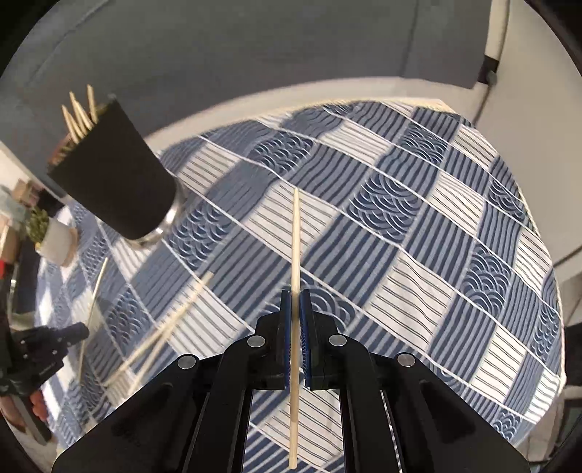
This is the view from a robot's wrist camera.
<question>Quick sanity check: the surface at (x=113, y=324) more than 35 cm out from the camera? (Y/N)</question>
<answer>N.</answer>
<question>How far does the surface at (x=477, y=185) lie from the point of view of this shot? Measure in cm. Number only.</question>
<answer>22</answer>
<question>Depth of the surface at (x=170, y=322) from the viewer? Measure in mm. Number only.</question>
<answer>201</answer>
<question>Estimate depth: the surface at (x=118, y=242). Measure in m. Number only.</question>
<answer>0.26</answer>
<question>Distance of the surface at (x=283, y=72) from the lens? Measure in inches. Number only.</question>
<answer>12</answer>
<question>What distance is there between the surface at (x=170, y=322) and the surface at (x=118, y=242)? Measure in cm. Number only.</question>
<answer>16</answer>
